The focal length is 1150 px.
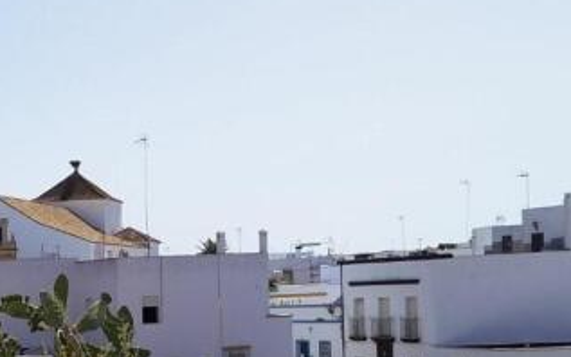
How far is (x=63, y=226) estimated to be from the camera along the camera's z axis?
45.3 metres

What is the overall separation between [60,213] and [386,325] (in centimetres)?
1763

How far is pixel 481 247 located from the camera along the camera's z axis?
41.7m

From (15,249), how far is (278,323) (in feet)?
50.1

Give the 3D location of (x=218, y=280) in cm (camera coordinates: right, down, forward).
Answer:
(-184, 280, 3149)

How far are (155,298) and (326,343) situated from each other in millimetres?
10797

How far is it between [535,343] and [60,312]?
89.9ft

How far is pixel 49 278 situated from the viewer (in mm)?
32998

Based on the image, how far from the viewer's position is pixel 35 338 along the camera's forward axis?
32663 millimetres

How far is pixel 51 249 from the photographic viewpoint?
43.8 m

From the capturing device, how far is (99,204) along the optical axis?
5018 centimetres

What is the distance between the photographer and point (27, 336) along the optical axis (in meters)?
32.6

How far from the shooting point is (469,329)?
108 ft

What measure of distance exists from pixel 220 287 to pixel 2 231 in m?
16.8

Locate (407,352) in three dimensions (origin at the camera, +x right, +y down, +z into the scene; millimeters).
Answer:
(3696, 5244, 34471)

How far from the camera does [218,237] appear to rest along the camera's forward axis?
3947 centimetres

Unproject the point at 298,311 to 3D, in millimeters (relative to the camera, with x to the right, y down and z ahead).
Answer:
(473, 4966, 42862)

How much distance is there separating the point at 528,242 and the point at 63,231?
58.7ft
